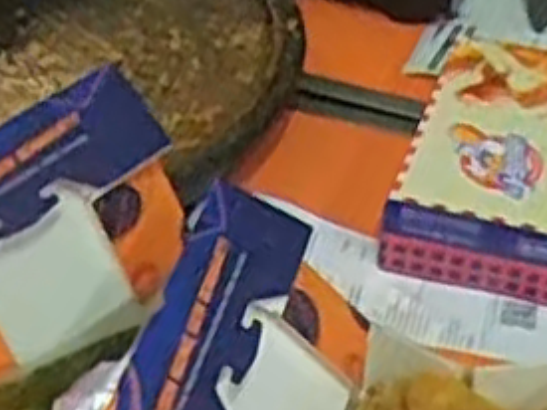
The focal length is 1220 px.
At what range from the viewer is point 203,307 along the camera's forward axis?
522 millimetres

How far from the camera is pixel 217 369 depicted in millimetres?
508

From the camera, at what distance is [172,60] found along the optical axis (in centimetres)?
83.1

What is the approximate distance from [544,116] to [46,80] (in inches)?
12.82

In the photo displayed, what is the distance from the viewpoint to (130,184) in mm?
620

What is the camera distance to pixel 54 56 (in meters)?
0.839

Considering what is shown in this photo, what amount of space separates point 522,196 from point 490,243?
0.033 meters

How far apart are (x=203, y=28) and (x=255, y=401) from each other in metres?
0.388

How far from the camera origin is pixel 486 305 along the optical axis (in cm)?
69.1

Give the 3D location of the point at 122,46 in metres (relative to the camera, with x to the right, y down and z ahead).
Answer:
(-0.103, -0.108, 0.849)

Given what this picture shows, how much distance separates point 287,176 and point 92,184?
24.8 centimetres

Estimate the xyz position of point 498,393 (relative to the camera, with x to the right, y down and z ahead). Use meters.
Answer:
(0.111, 0.093, 0.597)

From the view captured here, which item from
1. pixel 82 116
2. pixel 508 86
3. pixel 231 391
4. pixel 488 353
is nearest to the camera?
pixel 231 391

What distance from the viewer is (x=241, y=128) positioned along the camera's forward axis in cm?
77.2

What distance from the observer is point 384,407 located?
0.598 meters

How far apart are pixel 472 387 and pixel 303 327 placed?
3.80 inches

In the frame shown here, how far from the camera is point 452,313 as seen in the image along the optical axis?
0.690 metres

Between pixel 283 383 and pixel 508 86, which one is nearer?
pixel 283 383

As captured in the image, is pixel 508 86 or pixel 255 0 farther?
pixel 255 0

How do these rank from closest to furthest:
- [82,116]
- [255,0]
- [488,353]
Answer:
[82,116] → [488,353] → [255,0]

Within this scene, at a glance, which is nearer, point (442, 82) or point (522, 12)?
point (442, 82)

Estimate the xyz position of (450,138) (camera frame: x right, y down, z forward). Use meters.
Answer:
(0.104, -0.039, 0.714)

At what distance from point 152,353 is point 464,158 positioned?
27.7 cm
